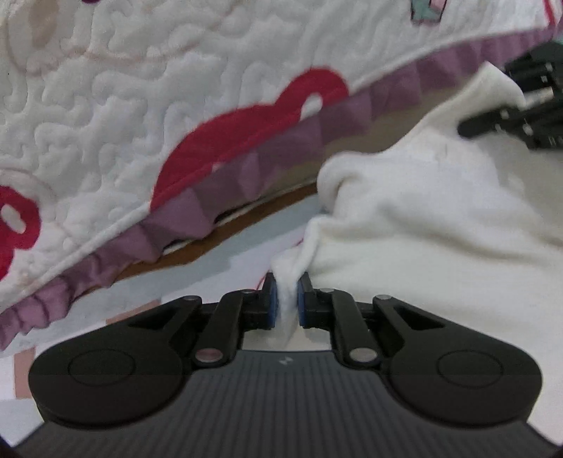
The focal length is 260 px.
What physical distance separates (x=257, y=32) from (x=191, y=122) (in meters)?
0.084

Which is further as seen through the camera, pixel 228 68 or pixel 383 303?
pixel 228 68

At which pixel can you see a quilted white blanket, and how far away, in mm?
[141,88], 148 mm

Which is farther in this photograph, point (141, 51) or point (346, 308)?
point (141, 51)

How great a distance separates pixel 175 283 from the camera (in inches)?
7.34

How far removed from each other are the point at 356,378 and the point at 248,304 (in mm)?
56

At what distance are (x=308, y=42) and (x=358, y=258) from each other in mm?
168

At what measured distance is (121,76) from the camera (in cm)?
13.5

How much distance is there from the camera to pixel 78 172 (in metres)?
0.157

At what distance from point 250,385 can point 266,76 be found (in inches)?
7.77

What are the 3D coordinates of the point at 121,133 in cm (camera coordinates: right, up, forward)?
(-11.9, 6.5, 16.0)

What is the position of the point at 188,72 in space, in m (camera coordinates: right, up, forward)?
(-0.067, 0.105, 0.156)

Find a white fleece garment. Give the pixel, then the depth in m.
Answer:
(422, 218), 0.149 m

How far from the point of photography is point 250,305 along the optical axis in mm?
98

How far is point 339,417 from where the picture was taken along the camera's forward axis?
0.133ft

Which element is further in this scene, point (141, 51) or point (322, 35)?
point (322, 35)

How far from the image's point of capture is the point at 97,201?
0.573 ft

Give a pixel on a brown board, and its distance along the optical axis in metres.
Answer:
(210,239), 0.210 metres

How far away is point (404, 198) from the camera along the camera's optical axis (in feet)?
0.493

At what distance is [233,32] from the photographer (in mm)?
150
